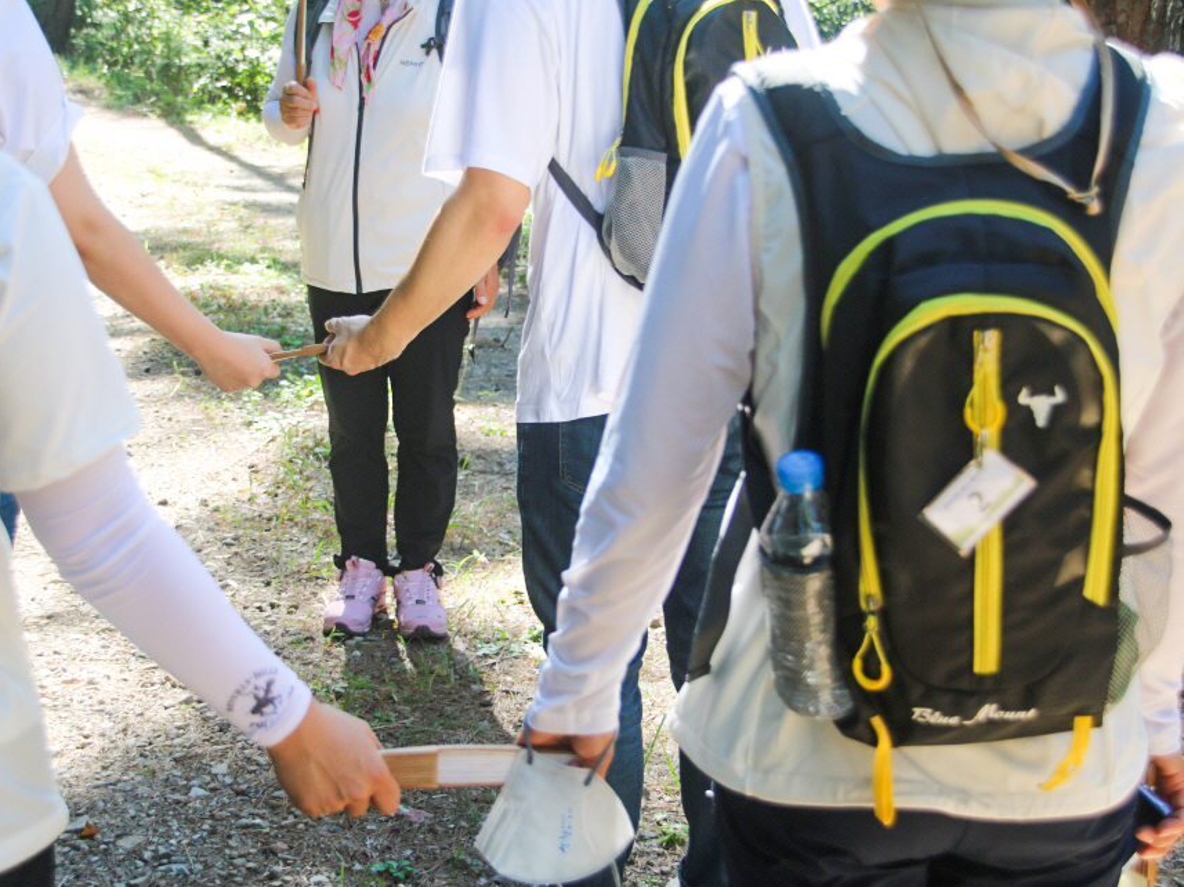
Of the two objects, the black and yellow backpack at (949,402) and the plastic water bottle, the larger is the black and yellow backpack.
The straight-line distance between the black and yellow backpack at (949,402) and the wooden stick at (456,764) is 0.62 meters.
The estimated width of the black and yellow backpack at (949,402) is 0.27 meters.
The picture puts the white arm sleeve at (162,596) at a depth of 1.41 meters.
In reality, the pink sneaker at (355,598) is 0.08 meters wide.
